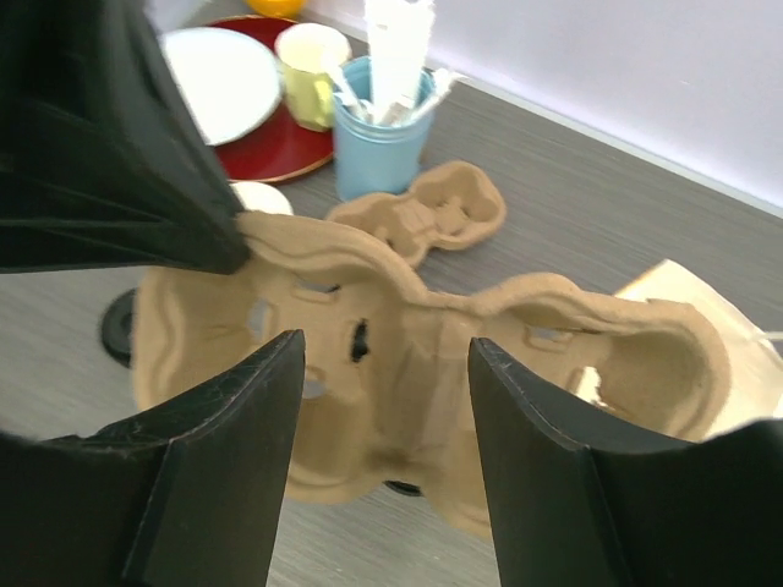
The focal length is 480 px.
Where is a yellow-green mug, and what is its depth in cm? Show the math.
Position in the image: (308, 45)
Edges: (295, 119), (319, 24)
Span in pixels = √((319 − 295)² + (119 − 24)²) = 98 px
Actual span ≈ 11.5 cm
Depth = focal length × actual span / span in pixels = 480 × 11.5 / 98 = 56.3 cm
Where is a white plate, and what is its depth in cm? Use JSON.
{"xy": [224, 72], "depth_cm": 65.0}
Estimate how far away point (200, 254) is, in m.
0.15
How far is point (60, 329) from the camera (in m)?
0.52
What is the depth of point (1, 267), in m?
0.12
